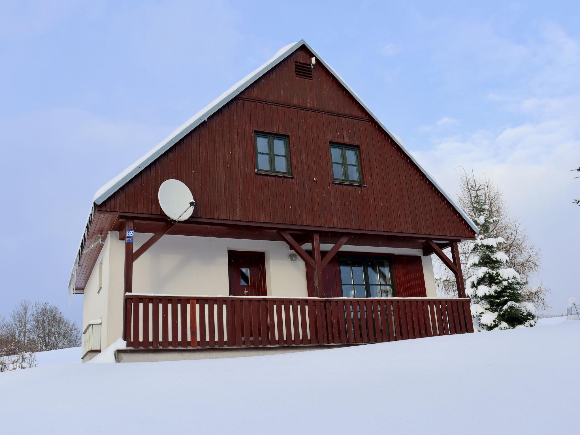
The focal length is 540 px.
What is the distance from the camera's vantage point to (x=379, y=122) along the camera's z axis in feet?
43.9

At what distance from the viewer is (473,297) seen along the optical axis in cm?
1822

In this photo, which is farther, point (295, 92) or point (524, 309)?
point (524, 309)

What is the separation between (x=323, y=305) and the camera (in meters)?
11.0

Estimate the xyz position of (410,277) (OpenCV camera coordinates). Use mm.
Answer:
(3116, 1567, 13922)

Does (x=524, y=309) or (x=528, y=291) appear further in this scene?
(x=528, y=291)

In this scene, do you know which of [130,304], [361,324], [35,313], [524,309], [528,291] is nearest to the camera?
[130,304]

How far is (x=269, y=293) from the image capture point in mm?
12047

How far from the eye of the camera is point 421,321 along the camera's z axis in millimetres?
11875

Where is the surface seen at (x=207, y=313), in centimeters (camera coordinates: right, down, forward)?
(-154, 179, 1004)

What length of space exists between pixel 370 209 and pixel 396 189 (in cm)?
102

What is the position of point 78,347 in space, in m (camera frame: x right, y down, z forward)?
(-9.35, 5.75, 23.73)

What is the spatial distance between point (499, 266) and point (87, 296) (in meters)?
13.1

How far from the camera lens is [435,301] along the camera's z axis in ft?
40.0

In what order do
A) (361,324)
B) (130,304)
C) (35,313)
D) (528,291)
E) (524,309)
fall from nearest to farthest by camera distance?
(130,304)
(361,324)
(524,309)
(528,291)
(35,313)

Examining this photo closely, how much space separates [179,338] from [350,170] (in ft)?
18.2

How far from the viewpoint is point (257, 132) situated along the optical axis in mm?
11922

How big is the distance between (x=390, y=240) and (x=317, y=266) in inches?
99.9

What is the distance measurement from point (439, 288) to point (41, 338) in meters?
25.5

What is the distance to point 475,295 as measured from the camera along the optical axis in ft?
58.6

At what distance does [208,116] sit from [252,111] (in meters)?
1.14

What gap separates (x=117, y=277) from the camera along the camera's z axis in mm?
10461
